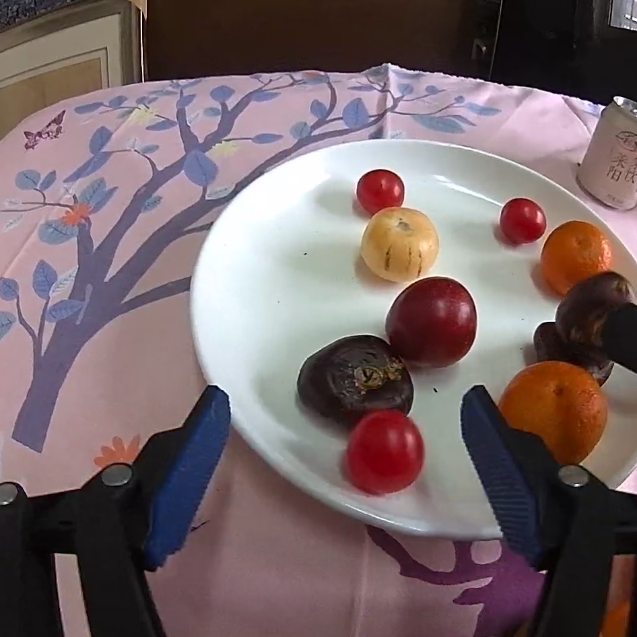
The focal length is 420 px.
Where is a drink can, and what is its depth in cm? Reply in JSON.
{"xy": [621, 157], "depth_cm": 27.8}
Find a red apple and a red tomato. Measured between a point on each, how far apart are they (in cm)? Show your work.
Red apple: pixel (430, 324), depth ≈ 16.8 cm
Red tomato: pixel (385, 449), depth ≈ 13.7 cm
Offset in the image plane ≈ 4.7 cm
Depth offset = 16.8 − 13.7 = 3.1 cm
Distance = √(offset in the image plane² + depth offset²) = √(4.7² + 3.1²) = 5.6 cm
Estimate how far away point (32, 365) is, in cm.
18.0
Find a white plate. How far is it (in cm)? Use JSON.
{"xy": [281, 281], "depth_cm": 22.2}
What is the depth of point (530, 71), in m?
0.854
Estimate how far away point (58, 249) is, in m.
0.238
